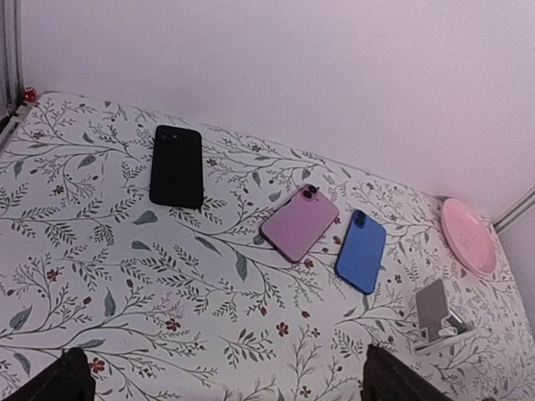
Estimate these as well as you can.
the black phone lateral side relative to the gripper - left
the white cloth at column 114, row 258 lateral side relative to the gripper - left
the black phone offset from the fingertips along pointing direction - 37 cm
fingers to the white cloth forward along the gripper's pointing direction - 23 cm
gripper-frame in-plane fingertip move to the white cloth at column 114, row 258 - 12 cm left and 12 cm down
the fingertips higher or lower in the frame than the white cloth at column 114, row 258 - lower
